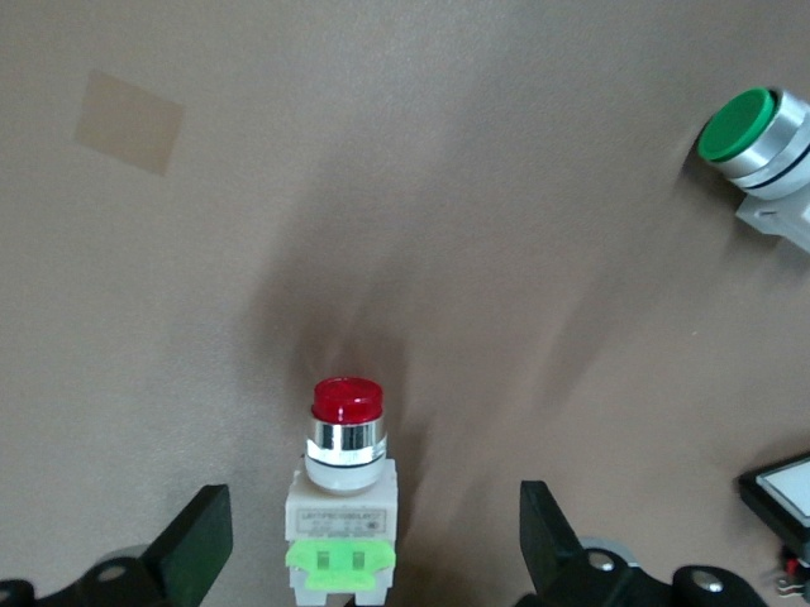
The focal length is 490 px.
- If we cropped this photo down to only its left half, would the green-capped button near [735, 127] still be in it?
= no
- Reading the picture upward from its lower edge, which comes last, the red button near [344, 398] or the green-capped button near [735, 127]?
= the green-capped button
